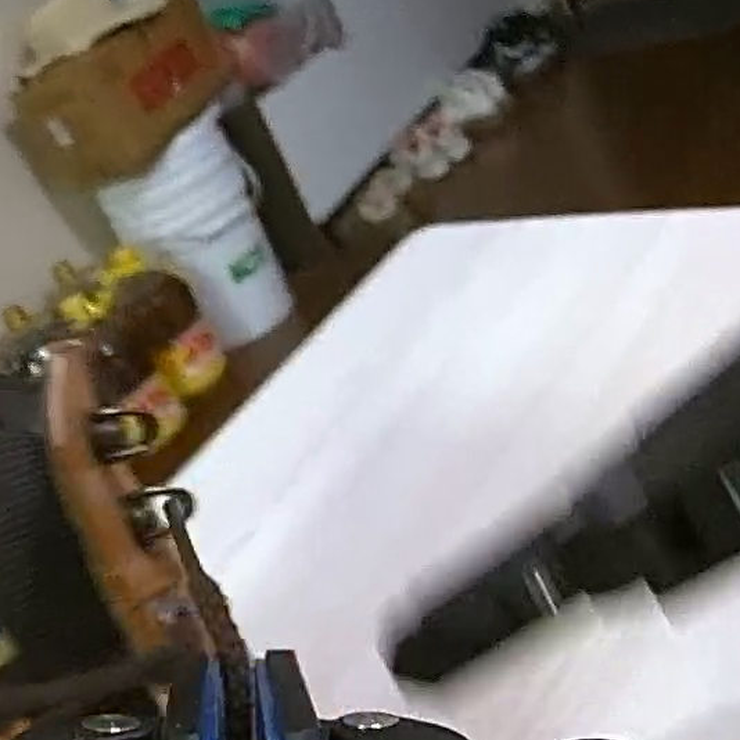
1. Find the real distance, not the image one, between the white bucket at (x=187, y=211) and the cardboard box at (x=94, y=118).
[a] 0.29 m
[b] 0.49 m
a
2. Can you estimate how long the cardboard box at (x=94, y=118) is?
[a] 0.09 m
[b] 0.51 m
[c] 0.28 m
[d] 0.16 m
b
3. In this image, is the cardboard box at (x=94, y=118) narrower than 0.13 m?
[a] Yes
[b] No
b
